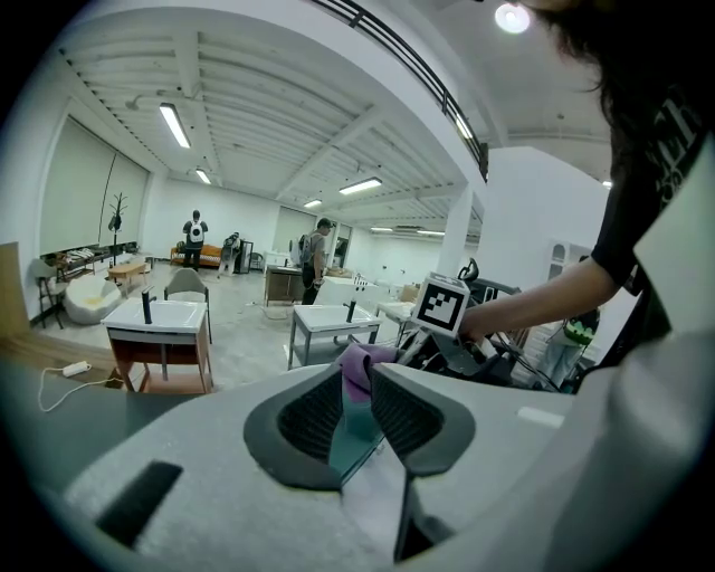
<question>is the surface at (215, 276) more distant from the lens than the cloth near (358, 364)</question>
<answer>yes</answer>
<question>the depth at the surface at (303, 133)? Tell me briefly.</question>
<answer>Roughly 1.86 m from the viewpoint.</answer>
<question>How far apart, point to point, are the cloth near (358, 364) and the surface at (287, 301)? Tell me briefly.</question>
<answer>Looks like 3.28 m.</answer>
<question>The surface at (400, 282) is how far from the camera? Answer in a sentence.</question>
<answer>That's 5.09 m.</answer>
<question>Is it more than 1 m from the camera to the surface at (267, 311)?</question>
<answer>yes</answer>
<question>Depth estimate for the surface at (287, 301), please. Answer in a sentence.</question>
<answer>The surface at (287, 301) sits about 3.20 m away.</answer>
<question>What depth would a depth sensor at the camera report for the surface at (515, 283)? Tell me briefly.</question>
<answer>Looks like 2.06 m.</answer>
